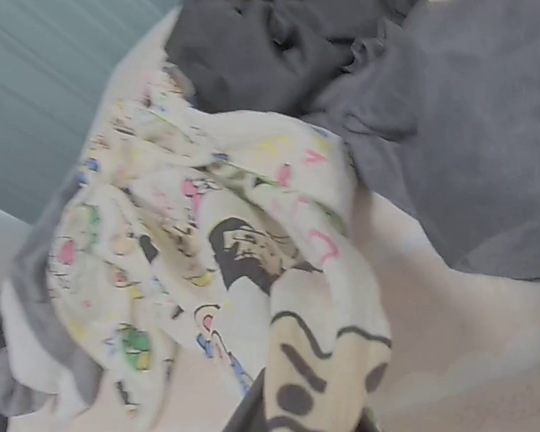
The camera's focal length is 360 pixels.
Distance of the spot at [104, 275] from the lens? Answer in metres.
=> 0.319 m.
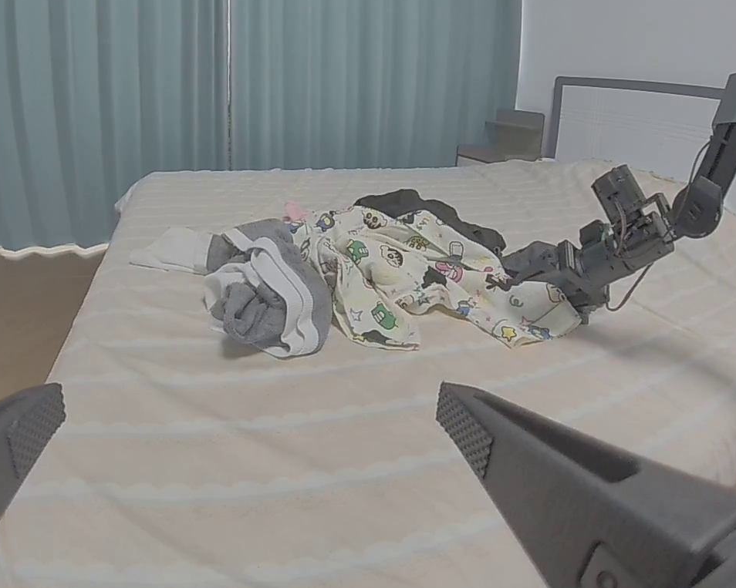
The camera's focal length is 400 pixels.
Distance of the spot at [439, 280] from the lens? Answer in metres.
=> 0.651 m.
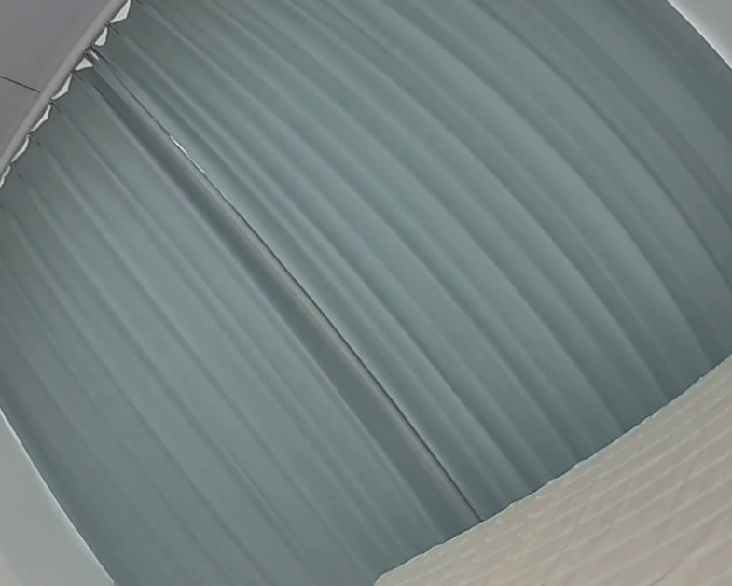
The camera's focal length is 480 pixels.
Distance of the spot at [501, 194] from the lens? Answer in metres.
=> 1.647 m.
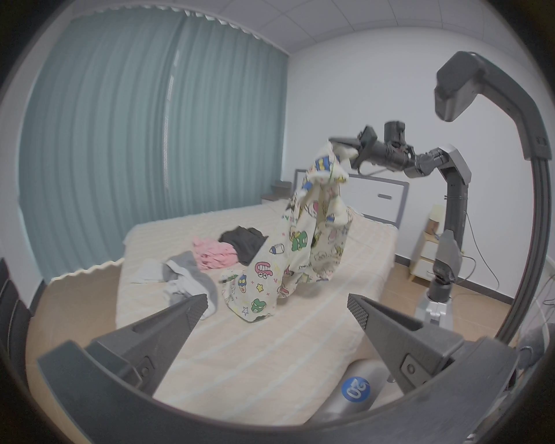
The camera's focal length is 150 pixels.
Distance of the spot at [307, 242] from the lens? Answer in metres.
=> 0.336 m.
